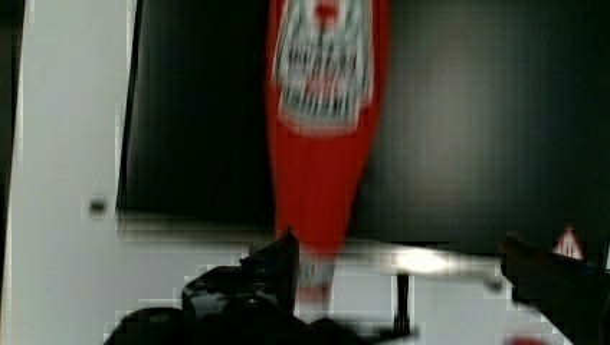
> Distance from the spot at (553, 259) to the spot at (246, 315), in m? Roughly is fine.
0.10 meters.
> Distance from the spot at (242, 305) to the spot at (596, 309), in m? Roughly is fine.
0.09 meters.
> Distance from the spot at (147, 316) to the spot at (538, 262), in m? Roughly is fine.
0.12 meters.
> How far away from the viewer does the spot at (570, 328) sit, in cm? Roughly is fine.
13 centimeters.
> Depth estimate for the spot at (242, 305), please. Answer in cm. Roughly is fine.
10 centimeters.
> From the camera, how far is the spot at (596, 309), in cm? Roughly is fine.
12 centimeters.
